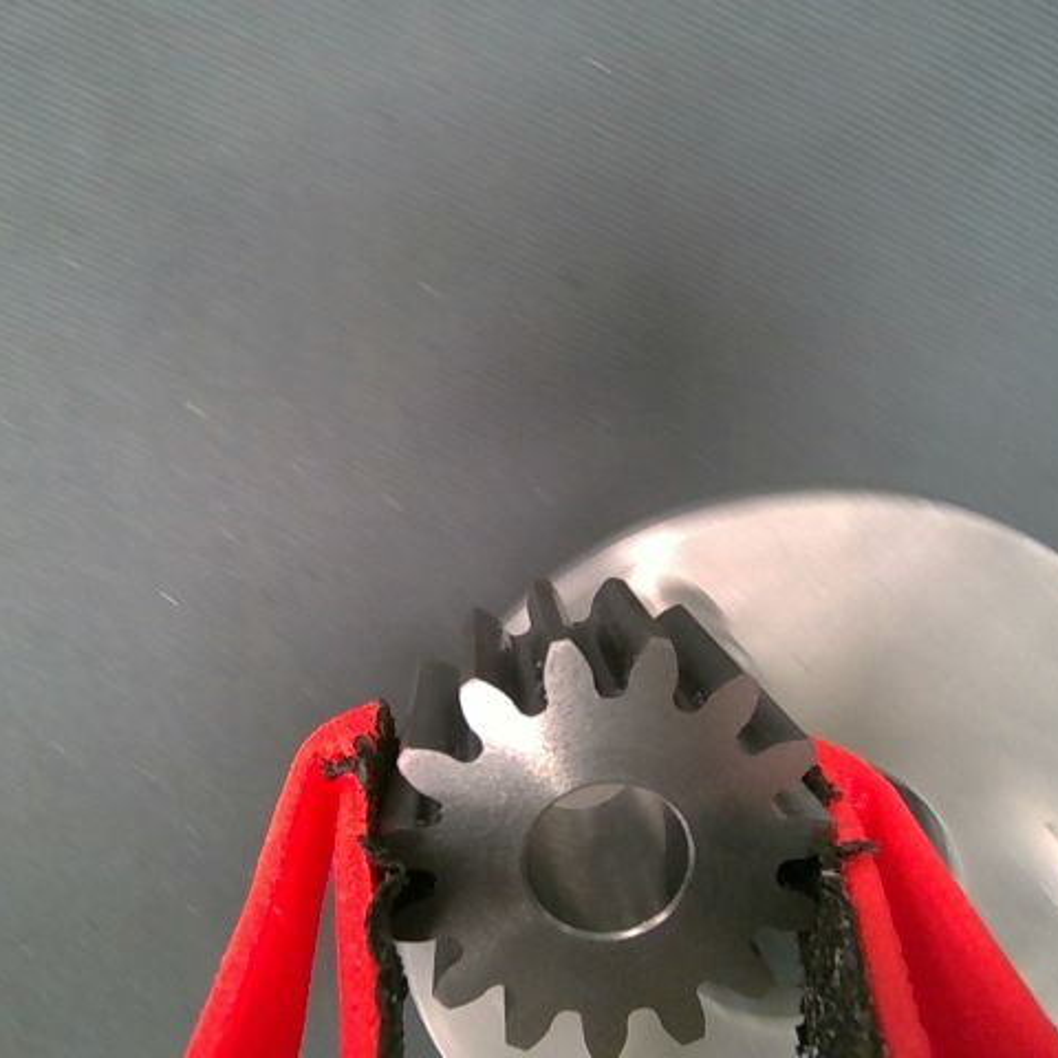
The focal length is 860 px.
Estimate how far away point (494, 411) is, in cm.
12.9
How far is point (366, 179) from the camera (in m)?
0.121
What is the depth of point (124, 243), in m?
0.122
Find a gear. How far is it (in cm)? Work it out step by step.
Pixel: (558, 902)
Opposite edges: (399, 784), (809, 856)
Span in the image = √((809 - 399)² + (856 - 784)²) = 416 px
Physical span ≈ 3.9 cm
Distance from the camera = focal length · physical span / span in the image = 860 · 3.9 / 416 = 8.1 cm
